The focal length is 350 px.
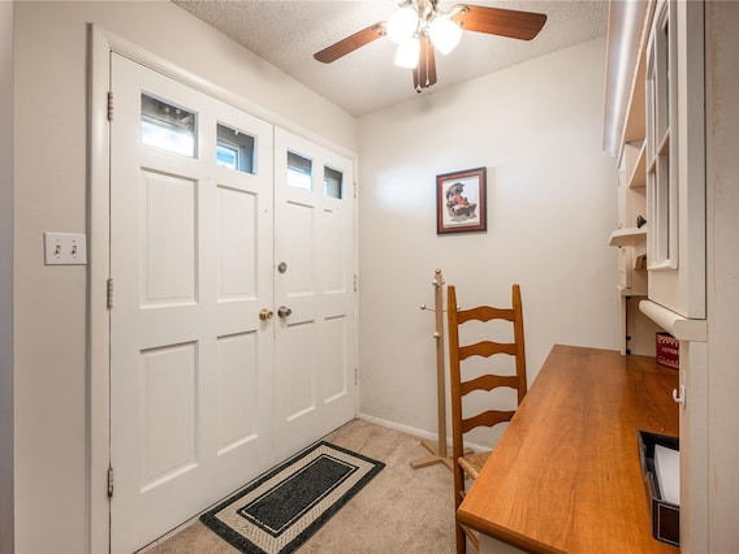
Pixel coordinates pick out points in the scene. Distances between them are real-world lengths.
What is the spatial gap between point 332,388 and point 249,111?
1.92 meters

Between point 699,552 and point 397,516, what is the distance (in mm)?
1492

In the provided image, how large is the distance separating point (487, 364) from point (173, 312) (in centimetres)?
186

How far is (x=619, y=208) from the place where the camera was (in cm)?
172

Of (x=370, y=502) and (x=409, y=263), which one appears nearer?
(x=370, y=502)

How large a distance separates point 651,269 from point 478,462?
1038 millimetres

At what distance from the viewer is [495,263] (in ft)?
7.49

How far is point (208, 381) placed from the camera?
177cm

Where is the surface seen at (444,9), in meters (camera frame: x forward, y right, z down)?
(1.70, 0.36, -1.30)

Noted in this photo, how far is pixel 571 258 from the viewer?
2.05 meters

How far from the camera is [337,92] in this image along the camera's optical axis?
8.18 feet

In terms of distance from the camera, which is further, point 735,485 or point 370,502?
point 370,502

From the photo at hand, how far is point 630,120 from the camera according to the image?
4.22ft

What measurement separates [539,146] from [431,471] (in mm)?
2074

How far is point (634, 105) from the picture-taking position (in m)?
1.20

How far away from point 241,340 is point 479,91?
2179mm

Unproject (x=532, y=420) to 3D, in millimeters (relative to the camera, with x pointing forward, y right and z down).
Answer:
(1072, 496, 438)

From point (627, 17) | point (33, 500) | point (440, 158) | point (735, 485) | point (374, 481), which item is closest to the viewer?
point (735, 485)

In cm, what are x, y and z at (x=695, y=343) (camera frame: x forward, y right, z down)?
(48, 44, 9)

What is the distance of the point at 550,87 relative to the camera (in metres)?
2.10

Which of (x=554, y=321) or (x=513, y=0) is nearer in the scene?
(x=513, y=0)

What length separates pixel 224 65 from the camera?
187 centimetres

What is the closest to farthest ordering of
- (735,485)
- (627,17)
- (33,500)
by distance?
(735,485) < (627,17) < (33,500)
